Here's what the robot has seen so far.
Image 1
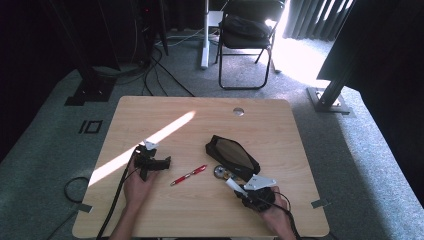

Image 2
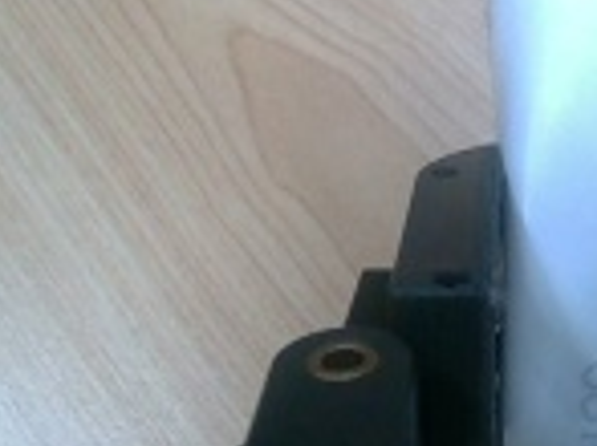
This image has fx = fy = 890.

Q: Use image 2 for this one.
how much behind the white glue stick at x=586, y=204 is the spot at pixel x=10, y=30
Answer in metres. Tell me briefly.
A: About 0.086 m.
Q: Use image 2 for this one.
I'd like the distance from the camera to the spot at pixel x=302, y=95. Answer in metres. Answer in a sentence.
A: It's roughly 0.163 m from the lens.
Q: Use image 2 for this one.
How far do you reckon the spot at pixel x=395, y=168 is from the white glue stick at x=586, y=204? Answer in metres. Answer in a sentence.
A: The distance is about 0.063 m.
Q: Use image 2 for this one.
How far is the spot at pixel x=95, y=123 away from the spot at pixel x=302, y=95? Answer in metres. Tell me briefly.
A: About 0.036 m, straight-line.
